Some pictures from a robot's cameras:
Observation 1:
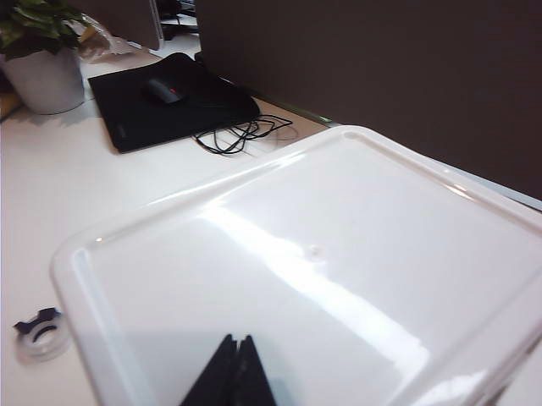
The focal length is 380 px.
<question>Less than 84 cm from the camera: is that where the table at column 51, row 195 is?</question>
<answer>Yes.</answer>
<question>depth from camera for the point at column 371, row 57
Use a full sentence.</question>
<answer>Along the camera's viewing axis, the point at column 371, row 57 is 55.1 cm out.</answer>
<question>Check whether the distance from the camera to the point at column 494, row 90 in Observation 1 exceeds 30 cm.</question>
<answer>Yes.</answer>
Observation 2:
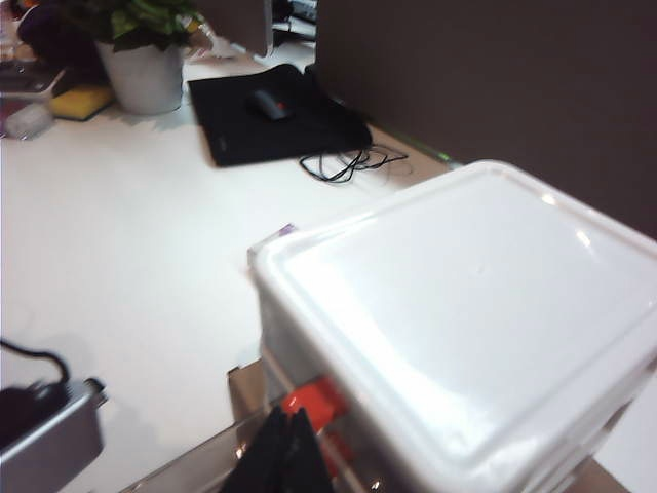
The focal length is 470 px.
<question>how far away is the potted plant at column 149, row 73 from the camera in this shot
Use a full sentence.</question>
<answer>The picture puts the potted plant at column 149, row 73 at a depth of 81.6 cm.</answer>
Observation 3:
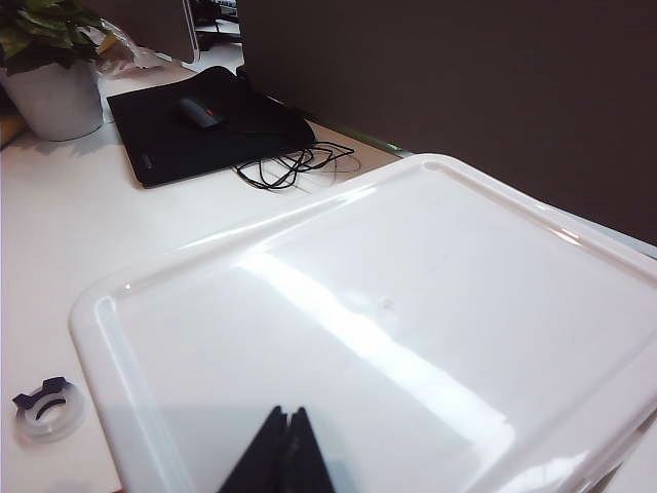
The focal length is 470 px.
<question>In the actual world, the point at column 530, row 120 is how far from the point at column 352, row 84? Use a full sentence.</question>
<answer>Going straight from the point at column 530, row 120 to the point at column 352, row 84 covers 26.7 cm.</answer>
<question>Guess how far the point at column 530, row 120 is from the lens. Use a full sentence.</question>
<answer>Looking through the camera, the point at column 530, row 120 is about 51.4 cm away.</answer>
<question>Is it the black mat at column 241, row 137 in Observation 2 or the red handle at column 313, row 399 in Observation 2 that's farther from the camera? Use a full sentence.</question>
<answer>As for the black mat at column 241, row 137 in Observation 2 and the red handle at column 313, row 399 in Observation 2, the farther away is the black mat.</answer>
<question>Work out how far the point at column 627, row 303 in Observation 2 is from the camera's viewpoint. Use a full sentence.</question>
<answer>Along the camera's viewing axis, the point at column 627, row 303 in Observation 2 is 18.8 cm out.</answer>
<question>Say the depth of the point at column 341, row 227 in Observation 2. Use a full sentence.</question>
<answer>In camera coordinates, the point at column 341, row 227 in Observation 2 has a depth of 22.1 cm.</answer>
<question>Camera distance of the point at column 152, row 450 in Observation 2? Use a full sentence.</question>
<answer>From the lens, the point at column 152, row 450 in Observation 2 is about 38.5 cm away.</answer>
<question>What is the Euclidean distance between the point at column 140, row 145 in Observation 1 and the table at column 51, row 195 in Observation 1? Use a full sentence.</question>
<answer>A straight line from the point at column 140, row 145 in Observation 1 to the table at column 51, row 195 in Observation 1 would be 16.1 cm long.</answer>
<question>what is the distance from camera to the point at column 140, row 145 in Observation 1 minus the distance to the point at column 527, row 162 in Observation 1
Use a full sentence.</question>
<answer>Subtracting the depth of the point at column 527, row 162 in Observation 1 from that of the point at column 140, row 145 in Observation 1 gives 19.3 cm.</answer>
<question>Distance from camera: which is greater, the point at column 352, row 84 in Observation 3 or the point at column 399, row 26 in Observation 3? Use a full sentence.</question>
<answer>Comparing how far the point at column 352, row 84 in Observation 3 and the point at column 399, row 26 in Observation 3 are from the camera, the farther is the point at column 352, row 84 in Observation 3.</answer>
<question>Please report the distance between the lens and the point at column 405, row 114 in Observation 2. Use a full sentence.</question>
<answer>The distance from the camera to the point at column 405, row 114 in Observation 2 is 77.5 cm.</answer>
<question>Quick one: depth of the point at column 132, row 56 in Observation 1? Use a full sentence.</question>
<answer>The depth at the point at column 132, row 56 in Observation 1 is 102.3 cm.</answer>
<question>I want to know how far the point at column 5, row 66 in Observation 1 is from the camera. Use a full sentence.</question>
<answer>In camera coordinates, the point at column 5, row 66 in Observation 1 has a depth of 71.3 cm.</answer>
